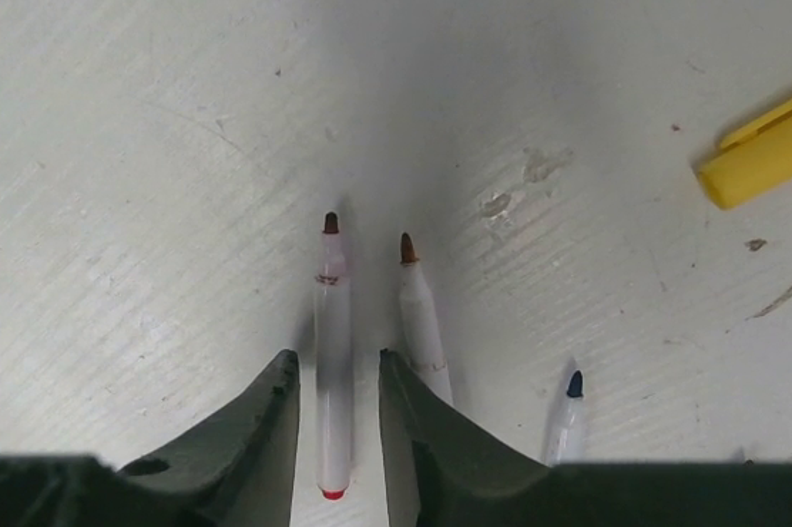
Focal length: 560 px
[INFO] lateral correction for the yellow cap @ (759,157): right
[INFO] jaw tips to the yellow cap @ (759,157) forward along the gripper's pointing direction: 11 millimetres
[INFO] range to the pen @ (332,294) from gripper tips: 20 millimetres
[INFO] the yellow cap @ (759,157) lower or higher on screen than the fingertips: higher
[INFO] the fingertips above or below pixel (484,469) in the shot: above
